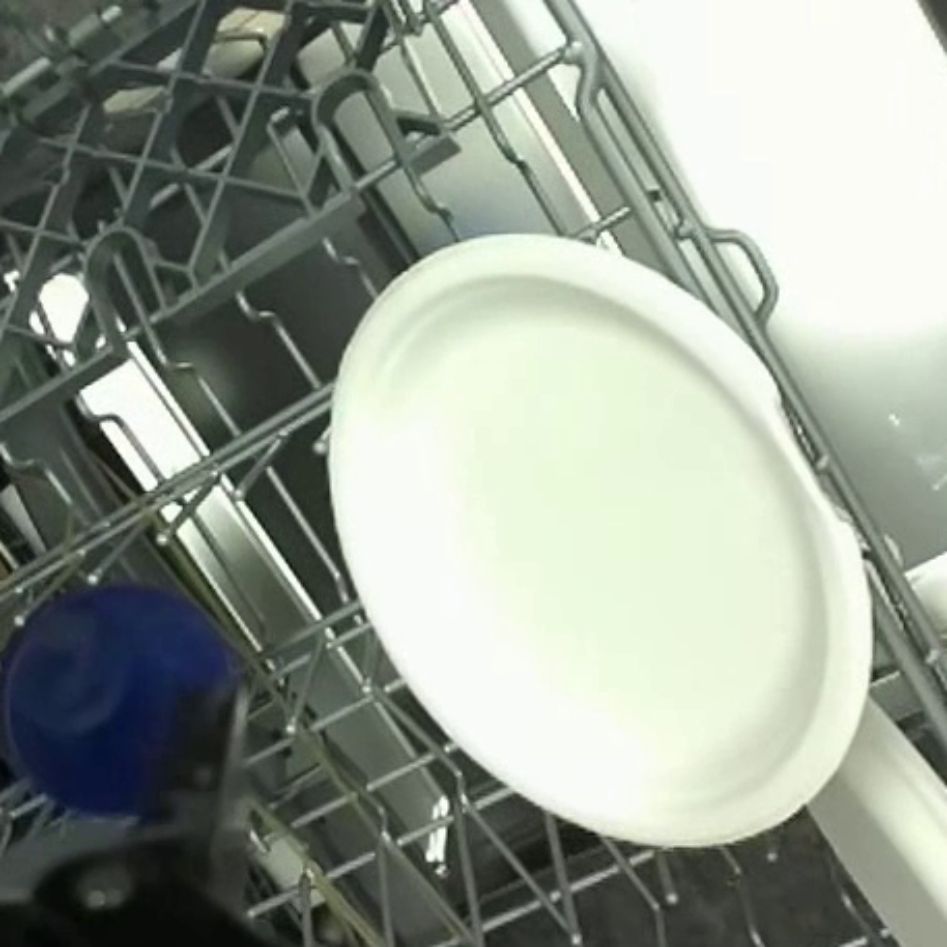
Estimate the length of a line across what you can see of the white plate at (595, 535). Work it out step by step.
Actual span ≈ 17.6 cm
Opposite edges: (441, 253), (745, 835)
Apparent span = √((745 − 441)² + (835 − 253)²) = 657 px
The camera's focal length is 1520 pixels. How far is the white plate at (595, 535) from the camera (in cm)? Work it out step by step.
Depth = focal length × actual span / apparent span = 1520 × 17.6 / 657 = 40.7 cm
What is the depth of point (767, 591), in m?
0.391
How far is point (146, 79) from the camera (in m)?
0.412
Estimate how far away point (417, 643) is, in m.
0.469
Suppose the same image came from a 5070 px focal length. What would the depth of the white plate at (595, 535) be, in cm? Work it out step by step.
Depth = focal length × actual span / apparent span = 5070 × 17.6 / 657 = 135.8 cm
